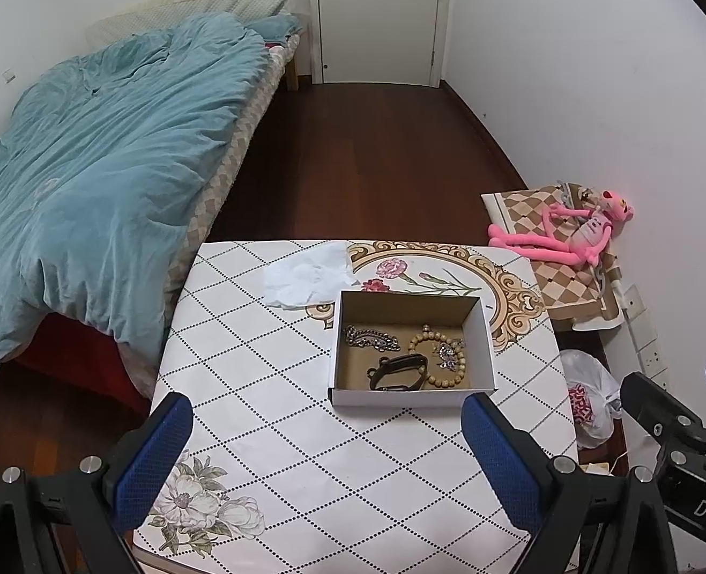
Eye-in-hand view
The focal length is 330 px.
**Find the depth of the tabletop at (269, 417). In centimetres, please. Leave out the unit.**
35.7

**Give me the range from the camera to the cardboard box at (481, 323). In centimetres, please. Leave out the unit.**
37.4

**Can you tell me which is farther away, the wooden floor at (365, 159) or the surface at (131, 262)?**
wooden floor at (365, 159)

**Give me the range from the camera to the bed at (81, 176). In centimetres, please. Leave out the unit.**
36.5

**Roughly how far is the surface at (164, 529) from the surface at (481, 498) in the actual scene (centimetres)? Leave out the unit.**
37.5

